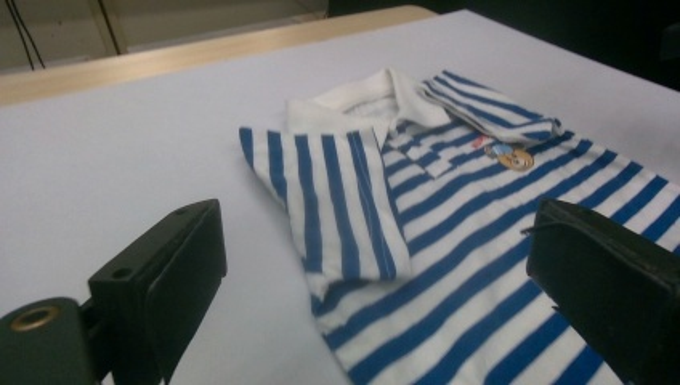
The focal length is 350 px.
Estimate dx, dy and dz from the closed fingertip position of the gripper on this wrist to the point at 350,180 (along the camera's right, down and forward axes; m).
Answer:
(-0.003, -0.015, 0.106)

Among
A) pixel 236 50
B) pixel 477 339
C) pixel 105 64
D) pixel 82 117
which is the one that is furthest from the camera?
pixel 236 50

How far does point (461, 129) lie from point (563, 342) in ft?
0.573

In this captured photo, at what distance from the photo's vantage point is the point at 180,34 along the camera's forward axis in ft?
4.258

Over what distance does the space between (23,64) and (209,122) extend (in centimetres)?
118.7

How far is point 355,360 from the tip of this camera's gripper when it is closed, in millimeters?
76

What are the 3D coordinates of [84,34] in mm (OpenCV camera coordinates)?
(-819, -503, 1102)

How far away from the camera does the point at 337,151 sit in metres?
0.236

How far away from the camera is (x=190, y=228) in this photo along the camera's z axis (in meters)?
0.077

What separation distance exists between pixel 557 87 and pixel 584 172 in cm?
14.7

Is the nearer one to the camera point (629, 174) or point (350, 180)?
point (350, 180)

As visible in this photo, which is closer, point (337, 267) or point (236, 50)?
point (337, 267)

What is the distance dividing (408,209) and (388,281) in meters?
0.055

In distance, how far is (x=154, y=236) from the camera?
7.3 cm

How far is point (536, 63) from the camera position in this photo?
40.6 centimetres

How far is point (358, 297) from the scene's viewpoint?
0.560 ft

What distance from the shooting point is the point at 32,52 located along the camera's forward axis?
1.032 m

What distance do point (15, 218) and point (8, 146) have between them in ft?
0.231

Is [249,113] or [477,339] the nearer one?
[477,339]

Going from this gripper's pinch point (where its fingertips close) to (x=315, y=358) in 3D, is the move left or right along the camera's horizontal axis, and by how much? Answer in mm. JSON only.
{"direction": "left", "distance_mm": 21}

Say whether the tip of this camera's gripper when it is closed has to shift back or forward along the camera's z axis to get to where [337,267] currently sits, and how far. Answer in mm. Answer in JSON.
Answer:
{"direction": "forward", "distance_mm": 60}

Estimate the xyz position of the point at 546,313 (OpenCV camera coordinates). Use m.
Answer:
(0.103, 0.061, 0.173)

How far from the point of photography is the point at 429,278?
0.180m

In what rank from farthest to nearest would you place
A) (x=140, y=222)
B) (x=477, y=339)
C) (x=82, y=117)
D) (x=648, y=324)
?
1. (x=82, y=117)
2. (x=140, y=222)
3. (x=477, y=339)
4. (x=648, y=324)

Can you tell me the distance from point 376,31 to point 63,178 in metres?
0.361

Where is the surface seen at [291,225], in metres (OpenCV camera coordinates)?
(-0.028, 0.019, 0.194)

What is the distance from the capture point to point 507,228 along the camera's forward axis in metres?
0.211
